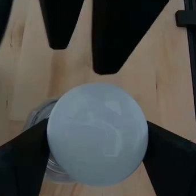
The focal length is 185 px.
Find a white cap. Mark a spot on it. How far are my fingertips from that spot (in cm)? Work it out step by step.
Where the fingertips would meet: at (96, 129), depth ≈ 11.0 cm
White cap: at (98, 132), depth ≈ 8.5 cm
Ahead = object depth - fingertip depth = 8.5 - 11.0 = -2.5 cm
Right of the fingertips ≈ -0.1 cm
Down from the fingertips ≈ -0.3 cm
Total distance = √(ahead² + right² + down²) = √((-2.5)² + (-0.1)² + (-0.3)²) = 2.5 cm
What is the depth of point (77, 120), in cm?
8.7
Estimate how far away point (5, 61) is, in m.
0.23
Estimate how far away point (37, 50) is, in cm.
24.0
